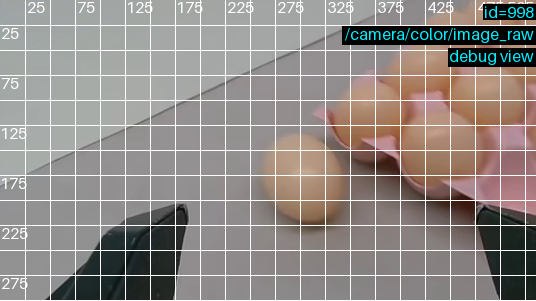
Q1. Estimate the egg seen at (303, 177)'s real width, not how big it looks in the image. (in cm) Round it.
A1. 4 centimeters

